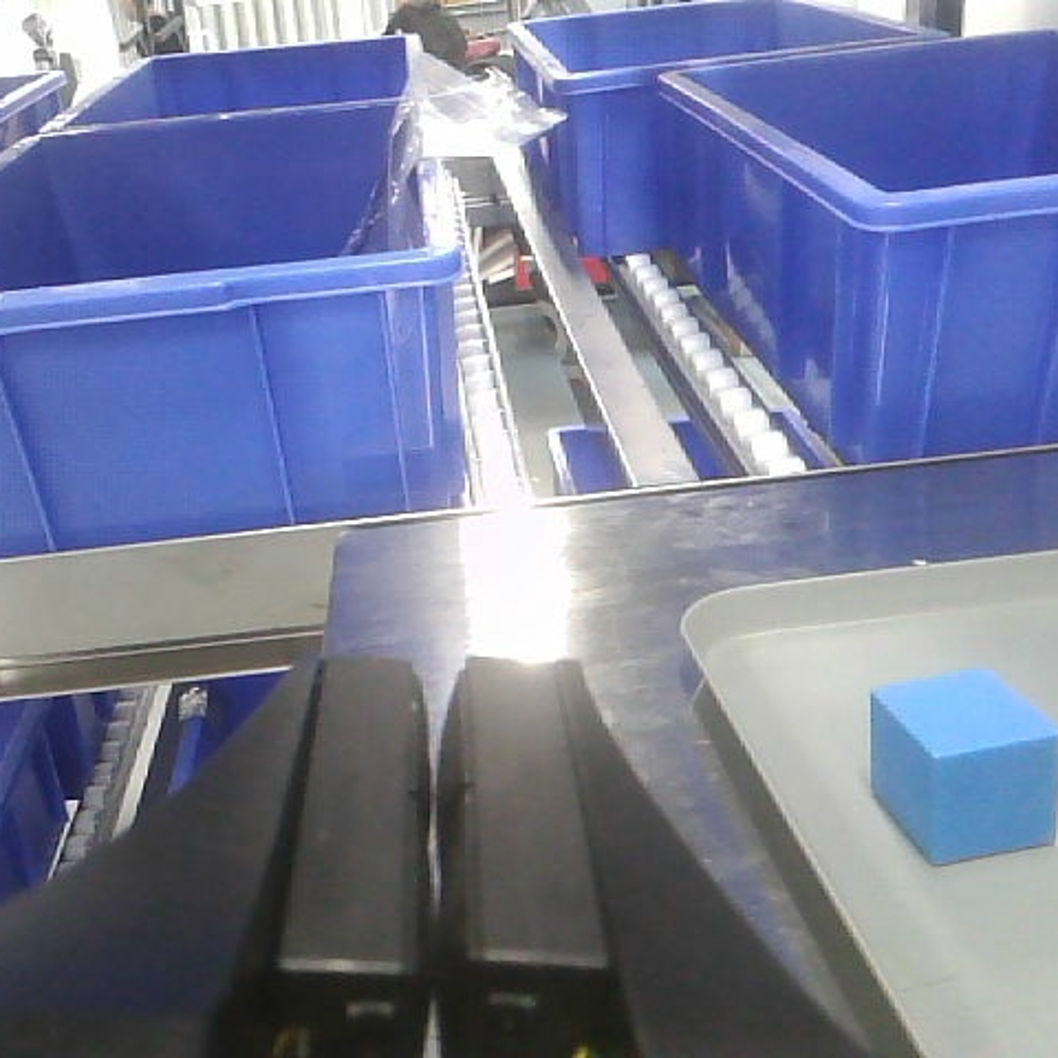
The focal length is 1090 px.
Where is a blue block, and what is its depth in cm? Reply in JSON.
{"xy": [966, 754], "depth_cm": 29.1}
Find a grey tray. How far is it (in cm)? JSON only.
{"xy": [999, 957], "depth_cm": 27.8}
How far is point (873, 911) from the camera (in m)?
0.30
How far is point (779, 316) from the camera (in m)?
0.72
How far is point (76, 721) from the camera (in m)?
1.24
